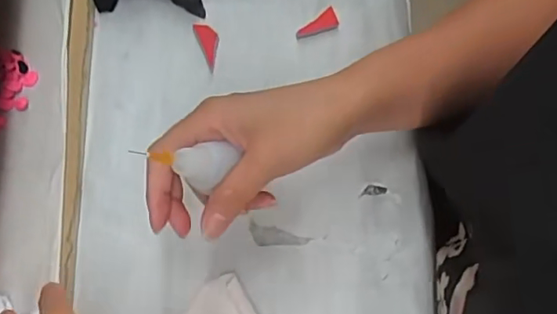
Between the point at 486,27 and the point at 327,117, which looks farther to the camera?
the point at 486,27

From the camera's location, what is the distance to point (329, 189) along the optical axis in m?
0.379

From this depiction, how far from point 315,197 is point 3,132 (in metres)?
0.221

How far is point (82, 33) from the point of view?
40.7 cm

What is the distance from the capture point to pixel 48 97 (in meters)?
0.390

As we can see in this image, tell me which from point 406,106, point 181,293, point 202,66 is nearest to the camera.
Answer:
point 406,106

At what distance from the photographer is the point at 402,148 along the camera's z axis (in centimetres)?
39.2

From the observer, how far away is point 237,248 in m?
0.360

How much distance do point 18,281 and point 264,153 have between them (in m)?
0.186

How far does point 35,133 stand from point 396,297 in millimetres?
268

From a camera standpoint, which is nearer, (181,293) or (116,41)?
(181,293)

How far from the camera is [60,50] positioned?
1.310ft

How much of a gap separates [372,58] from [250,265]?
0.151m

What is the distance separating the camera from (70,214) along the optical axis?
14.09 inches

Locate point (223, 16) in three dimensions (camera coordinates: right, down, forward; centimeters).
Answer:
(-4.2, -10.7, 42.4)

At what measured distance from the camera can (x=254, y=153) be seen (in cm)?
28.4

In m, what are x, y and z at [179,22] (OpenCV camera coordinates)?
(-0.077, -0.103, 0.424)

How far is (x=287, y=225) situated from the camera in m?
0.368

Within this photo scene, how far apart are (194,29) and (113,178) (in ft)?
0.423

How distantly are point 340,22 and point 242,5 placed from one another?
0.251 ft

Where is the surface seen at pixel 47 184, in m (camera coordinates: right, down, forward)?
(-0.156, 0.019, 0.366)

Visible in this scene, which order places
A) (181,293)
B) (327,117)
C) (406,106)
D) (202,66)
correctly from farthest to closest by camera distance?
(202,66)
(181,293)
(406,106)
(327,117)
